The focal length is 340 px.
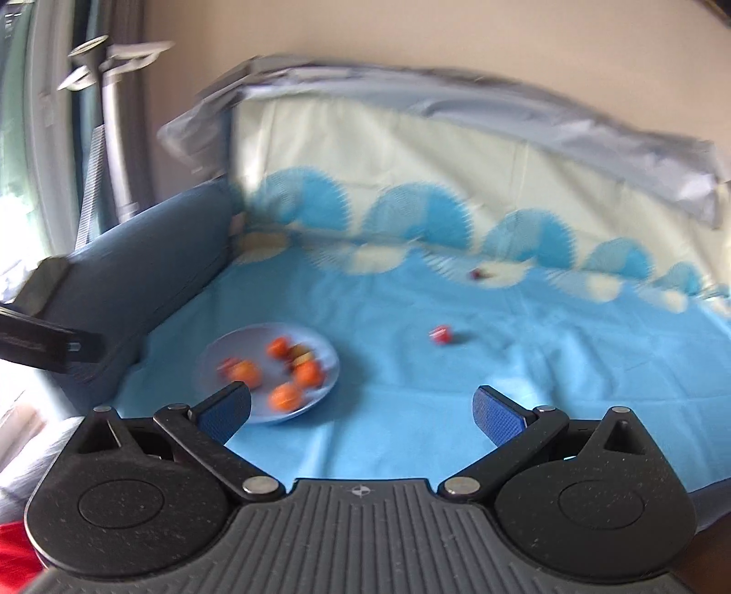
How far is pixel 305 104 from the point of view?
71.7 cm

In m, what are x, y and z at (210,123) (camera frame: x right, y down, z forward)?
(-0.403, -0.482, 0.746)

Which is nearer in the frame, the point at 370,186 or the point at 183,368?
the point at 183,368

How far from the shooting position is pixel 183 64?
791 millimetres

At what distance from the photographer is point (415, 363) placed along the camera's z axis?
0.510 meters

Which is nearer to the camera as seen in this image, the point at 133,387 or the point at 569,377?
the point at 133,387

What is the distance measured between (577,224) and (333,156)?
2.097 ft

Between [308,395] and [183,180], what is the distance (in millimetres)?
977

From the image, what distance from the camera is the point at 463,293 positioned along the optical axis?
68.7cm

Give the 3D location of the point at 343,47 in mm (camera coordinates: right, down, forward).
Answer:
(-54, -711, 742)

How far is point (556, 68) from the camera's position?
2.192ft

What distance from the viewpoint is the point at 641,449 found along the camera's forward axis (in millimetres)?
61

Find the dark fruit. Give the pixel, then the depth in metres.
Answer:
(477,273), 0.752 metres

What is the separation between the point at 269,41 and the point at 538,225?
906 mm

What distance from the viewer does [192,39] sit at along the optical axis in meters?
0.742

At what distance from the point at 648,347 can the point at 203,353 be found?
2.740ft

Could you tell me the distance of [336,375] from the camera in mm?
457

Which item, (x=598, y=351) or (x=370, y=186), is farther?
(x=370, y=186)

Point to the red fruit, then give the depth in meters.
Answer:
[440, 334], 0.545 meters
